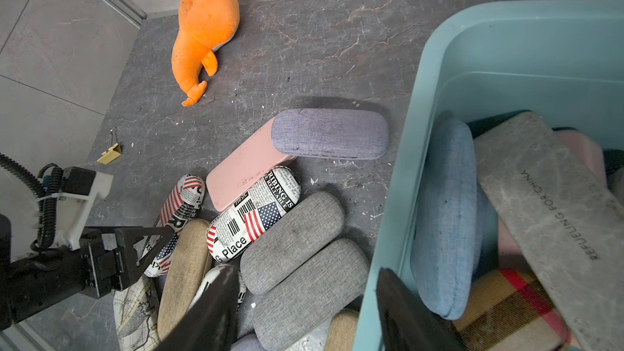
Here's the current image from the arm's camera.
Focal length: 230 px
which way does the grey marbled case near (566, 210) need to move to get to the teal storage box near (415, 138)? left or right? Left.
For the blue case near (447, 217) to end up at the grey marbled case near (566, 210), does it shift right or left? Right.
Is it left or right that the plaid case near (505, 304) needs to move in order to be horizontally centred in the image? Left.
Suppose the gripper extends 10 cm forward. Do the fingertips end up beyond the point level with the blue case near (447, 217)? Yes.
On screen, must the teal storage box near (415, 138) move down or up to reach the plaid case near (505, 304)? Down.
